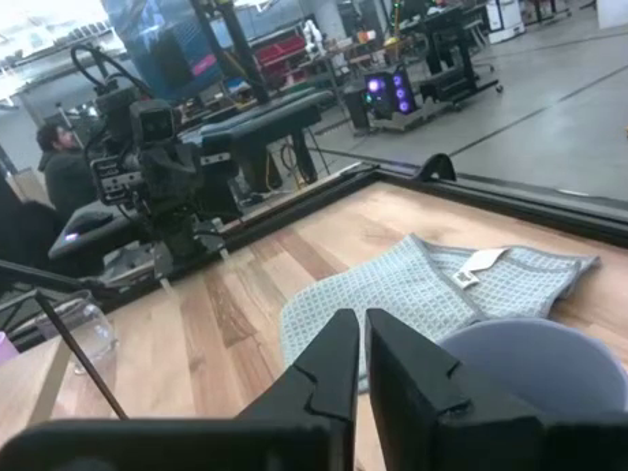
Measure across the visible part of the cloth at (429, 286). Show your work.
True span ≈ 29.5 cm
Opposite edges: (283, 310), (597, 259)
Span in pixels = √((597 - 283)² + (310 - 259)²) = 318 px
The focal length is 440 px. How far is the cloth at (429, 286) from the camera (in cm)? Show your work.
Distance from the camera = focal length · true span / span in pixels = 440 · 29.5 / 318 = 40.8 cm
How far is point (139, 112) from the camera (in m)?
0.56
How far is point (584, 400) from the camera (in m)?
0.18
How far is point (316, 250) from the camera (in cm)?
64.0
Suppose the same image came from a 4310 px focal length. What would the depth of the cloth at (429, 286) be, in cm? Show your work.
Distance from the camera = focal length · true span / span in pixels = 4310 · 29.5 / 318 = 399.8 cm
